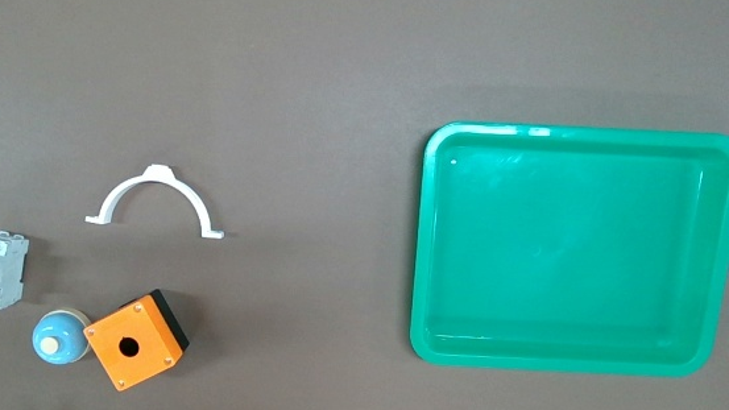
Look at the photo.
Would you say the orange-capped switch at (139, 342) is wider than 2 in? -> yes
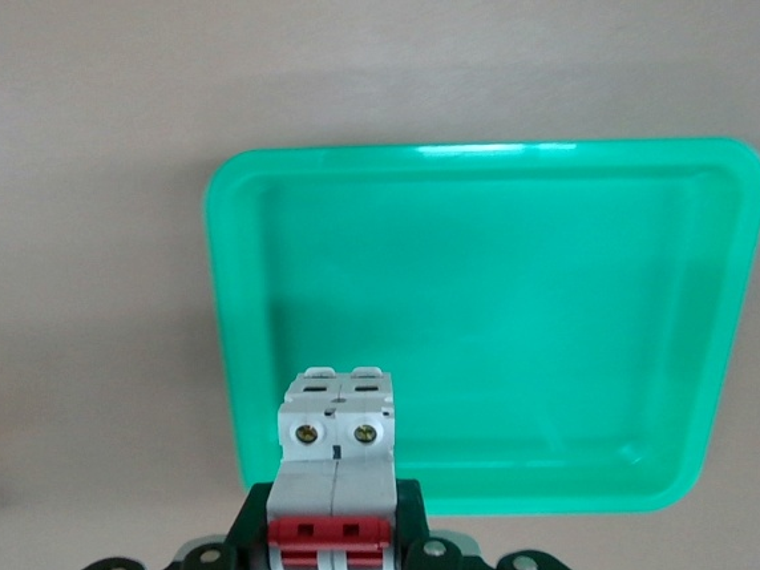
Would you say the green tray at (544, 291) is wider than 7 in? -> yes
